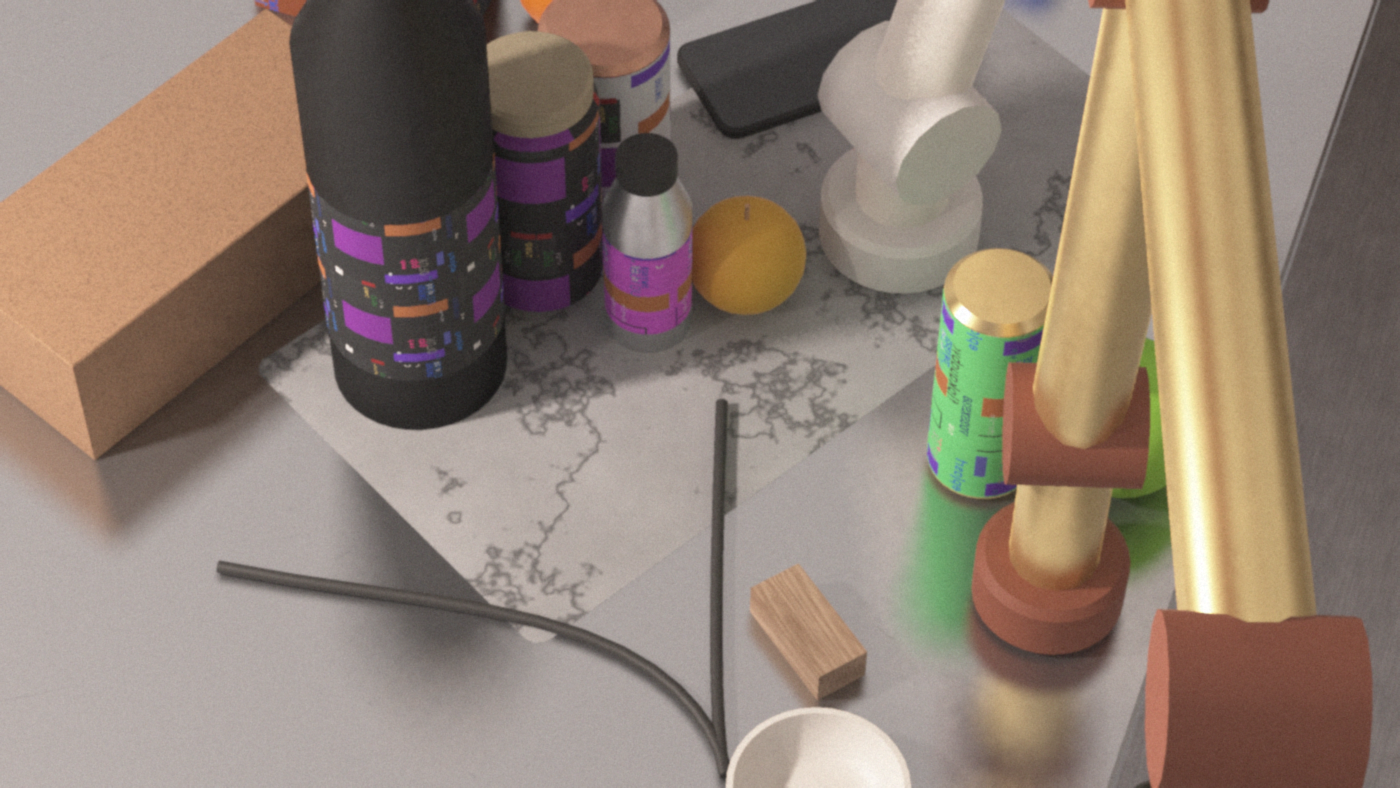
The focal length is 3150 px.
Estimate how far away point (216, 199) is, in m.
1.561
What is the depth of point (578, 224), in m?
1.566
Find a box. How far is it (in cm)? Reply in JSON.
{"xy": [158, 242], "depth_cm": 154.4}
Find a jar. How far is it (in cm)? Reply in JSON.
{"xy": [546, 169], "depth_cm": 152.3}
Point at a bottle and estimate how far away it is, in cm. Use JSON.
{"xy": [647, 247], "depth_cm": 153.4}
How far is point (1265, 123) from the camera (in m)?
1.699
